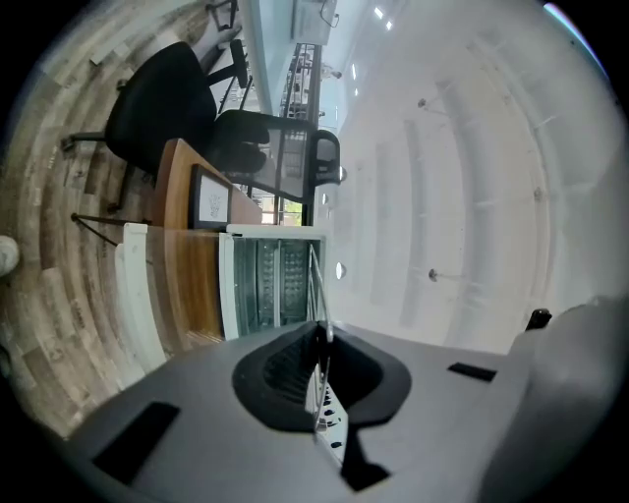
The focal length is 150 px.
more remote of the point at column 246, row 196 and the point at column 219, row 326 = the point at column 246, row 196
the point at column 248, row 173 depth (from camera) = 60 cm
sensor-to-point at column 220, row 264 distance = 29 cm
